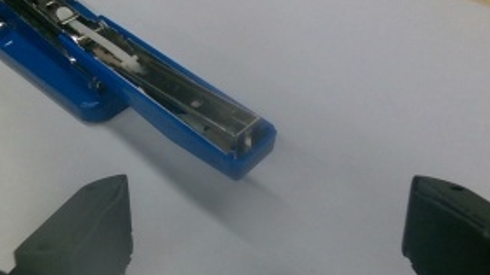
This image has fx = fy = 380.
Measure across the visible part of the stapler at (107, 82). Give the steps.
True span ≈ 4.8 cm
Opposite edges: (83, 120), (137, 38)
Apparent span = √((137 − 83)² + (120 − 38)²) = 98 px
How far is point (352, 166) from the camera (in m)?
0.18
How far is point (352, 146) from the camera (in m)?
0.18
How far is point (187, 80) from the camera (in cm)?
15.4
